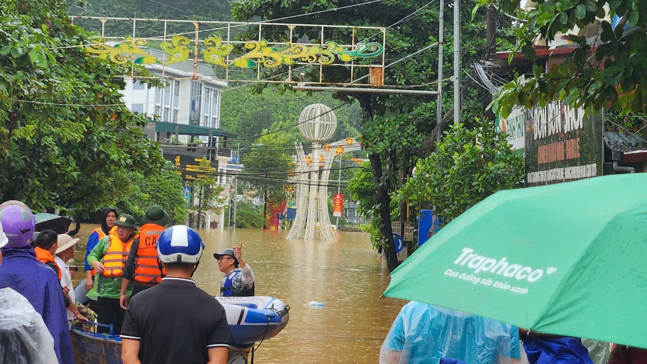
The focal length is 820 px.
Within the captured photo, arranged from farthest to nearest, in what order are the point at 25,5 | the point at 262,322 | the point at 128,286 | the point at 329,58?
1. the point at 329,58
2. the point at 25,5
3. the point at 128,286
4. the point at 262,322

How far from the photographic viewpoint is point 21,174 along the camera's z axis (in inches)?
658

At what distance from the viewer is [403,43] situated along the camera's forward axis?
22.6 m

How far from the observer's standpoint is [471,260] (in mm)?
3395

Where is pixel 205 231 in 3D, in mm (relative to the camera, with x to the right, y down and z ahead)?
(-9421, 3934, 65688)

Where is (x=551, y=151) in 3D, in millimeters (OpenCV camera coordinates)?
(3755, -504, 13570)

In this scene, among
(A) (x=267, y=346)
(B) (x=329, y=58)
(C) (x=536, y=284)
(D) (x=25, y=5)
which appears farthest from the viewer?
(B) (x=329, y=58)

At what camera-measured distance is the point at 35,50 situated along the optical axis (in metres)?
8.20

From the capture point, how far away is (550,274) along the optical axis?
9.56 feet

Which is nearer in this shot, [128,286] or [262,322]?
[262,322]

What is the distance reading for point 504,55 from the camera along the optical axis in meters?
15.1

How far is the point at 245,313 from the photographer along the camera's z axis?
21.5 ft

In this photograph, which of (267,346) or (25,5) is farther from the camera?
(25,5)

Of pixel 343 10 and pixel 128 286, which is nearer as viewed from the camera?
pixel 128 286

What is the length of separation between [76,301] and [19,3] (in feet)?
24.1

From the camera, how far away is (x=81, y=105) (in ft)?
44.7

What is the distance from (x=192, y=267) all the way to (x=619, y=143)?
9.56 meters

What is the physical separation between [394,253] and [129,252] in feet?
58.5

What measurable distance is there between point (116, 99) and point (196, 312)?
507 inches

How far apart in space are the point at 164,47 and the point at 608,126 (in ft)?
31.8

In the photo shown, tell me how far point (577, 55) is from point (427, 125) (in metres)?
16.5

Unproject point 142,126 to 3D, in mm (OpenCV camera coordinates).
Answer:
(-3957, -1220, 17969)

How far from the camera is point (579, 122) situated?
1247cm
